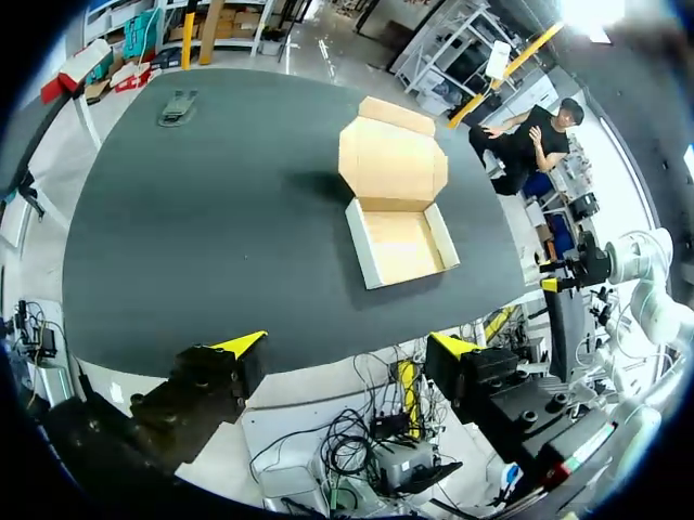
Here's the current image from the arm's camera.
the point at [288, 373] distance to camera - 88 centimeters.
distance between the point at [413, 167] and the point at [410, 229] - 12 centimeters.
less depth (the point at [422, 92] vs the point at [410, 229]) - The point at [410, 229].
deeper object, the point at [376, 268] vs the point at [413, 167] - The point at [413, 167].
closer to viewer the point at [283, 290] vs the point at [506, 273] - The point at [283, 290].
